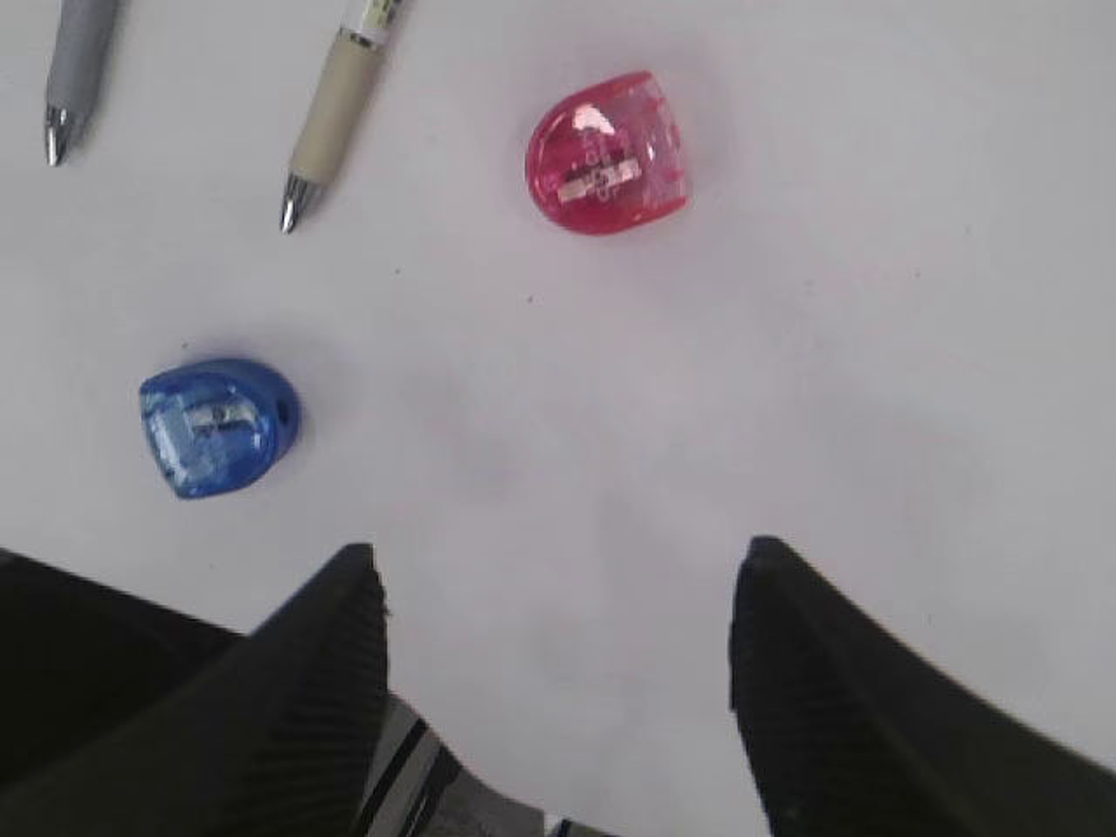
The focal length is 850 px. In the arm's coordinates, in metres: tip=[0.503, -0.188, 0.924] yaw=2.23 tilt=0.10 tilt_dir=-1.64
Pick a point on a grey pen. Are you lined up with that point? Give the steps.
Grey pen: pixel (75, 82)
Spot straight below the gripper: (577, 309)
Error right in the image ≈ -0.133 m
Error up in the image ≈ 0.060 m
Image right, in the arm's axes = (cos(yaw), sin(yaw)) = (cos(2.23), sin(2.23)) = (-0.612, 0.790)
Image up, in the arm's axes = (-sin(yaw), cos(yaw)) = (-0.790, -0.612)
Move = error right * image right + error up * image up = -0.133 * (-0.612, 0.790) + 0.060 * (-0.790, -0.612) = (0.034, -0.142) m
Target = tip + move = (0.503, -0.188) + (0.034, -0.142) = (0.537, -0.330) m
Length of the move = sqrt(0.034^2 + (-0.142)^2) = 0.146 m
Lined up (within 0.02 m)? 0.146 >= 0.02, so no
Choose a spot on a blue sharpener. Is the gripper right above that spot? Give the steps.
Blue sharpener: pixel (218, 417)
Spot straight below the gripper: (577, 309)
Error right in the image ≈ -0.100 m
Error up in the image ≈ -0.028 m
Image right, in the arm's axes = (cos(yaw), sin(yaw)) = (cos(2.23), sin(2.23)) = (-0.612, 0.790)
Image up, in the arm's axes = (-sin(yaw), cos(yaw)) = (-0.790, -0.612)
Move = error right * image right + error up * image up = -0.100 * (-0.612, 0.790) + (-0.028) * (-0.790, -0.612) = (0.083, -0.062) m
Target = tip + move = (0.503, -0.188) + (0.083, -0.062) = (0.586, -0.250) m
Length of the move = sqrt(0.083^2 + (-0.062)^2) = 0.104 m
Lined up (within 0.02 m)? 0.104 >= 0.02, so no
